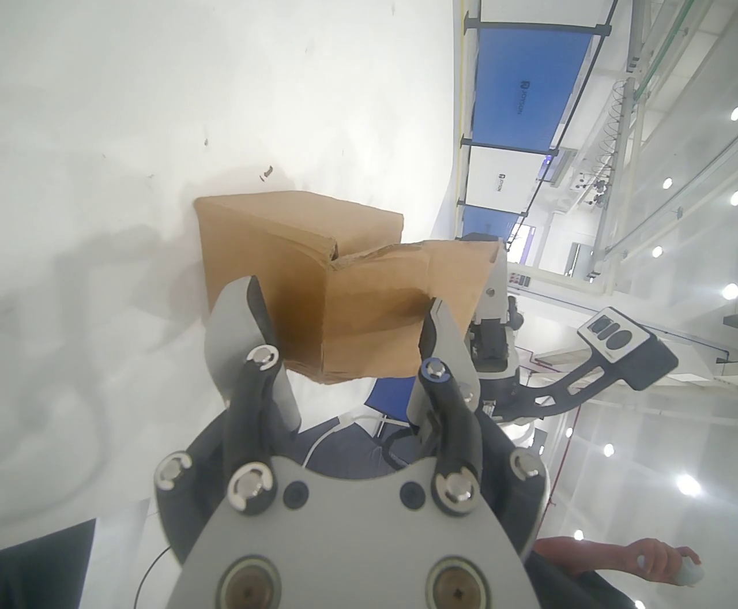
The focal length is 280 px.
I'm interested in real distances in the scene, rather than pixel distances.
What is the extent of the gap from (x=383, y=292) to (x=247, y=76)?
131mm

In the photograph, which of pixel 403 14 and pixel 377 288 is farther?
pixel 403 14

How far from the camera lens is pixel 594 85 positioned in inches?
158.73

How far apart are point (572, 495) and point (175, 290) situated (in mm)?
7718

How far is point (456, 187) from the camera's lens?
424.3cm

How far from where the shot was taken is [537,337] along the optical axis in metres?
6.504

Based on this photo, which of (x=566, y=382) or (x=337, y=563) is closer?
(x=337, y=563)

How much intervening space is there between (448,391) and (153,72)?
6.26 inches

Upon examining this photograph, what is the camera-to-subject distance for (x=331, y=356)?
126 millimetres

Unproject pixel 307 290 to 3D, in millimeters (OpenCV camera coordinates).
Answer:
(-21, -6, 114)

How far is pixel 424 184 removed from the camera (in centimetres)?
49.4

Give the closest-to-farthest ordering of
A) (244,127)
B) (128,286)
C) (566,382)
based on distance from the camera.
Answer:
(128,286) < (244,127) < (566,382)

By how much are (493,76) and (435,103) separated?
3.336 meters

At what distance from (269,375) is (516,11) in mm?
3475

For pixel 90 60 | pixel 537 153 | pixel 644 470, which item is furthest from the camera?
pixel 644 470

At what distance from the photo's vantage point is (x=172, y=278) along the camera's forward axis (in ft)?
0.442

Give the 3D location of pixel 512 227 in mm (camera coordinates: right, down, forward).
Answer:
(2669, -1330, 4719)

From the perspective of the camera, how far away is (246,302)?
0.102 meters

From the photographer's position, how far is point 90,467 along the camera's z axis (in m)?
0.122

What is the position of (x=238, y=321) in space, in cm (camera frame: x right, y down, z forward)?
(-4.3, 0.6, 9.8)

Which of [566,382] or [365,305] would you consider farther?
[566,382]

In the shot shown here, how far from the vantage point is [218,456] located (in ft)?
0.241

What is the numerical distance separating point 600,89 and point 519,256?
3264 millimetres
